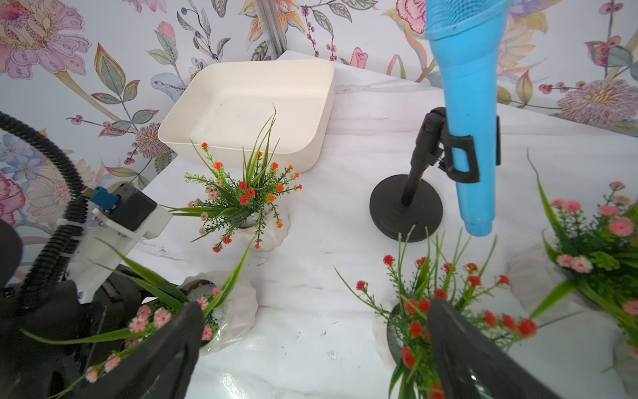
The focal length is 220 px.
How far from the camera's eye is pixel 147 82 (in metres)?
0.48

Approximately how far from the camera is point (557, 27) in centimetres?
33.8

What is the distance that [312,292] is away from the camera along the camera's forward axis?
34.2 cm

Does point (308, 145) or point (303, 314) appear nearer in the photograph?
point (303, 314)

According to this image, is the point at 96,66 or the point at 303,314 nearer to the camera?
the point at 303,314

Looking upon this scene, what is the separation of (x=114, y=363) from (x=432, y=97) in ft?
1.99

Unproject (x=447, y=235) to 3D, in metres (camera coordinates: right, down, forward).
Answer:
(0.210, 0.064, 0.344)

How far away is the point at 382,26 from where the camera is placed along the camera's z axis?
1.607 feet

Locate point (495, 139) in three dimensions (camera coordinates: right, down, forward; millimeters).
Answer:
(158, -41, 191)

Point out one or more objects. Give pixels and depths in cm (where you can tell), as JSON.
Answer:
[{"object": "black stand", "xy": [405, 210], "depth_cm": 35.8}, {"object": "red-flowered pot", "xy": [425, 311]}, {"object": "blue microphone", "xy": [463, 113], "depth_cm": 17.9}, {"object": "orange-flowered pot", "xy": [248, 204], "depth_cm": 26.4}, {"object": "cream storage box", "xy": [248, 113], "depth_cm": 57.2}]

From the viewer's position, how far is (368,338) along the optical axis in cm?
30.1

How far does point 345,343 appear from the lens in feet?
0.99

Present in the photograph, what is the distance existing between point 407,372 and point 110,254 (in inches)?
10.10

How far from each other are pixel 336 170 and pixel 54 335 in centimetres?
39.2

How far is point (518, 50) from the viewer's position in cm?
38.2

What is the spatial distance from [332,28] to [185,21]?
0.34m

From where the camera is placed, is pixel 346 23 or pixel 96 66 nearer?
pixel 96 66

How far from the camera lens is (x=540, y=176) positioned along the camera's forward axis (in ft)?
1.18
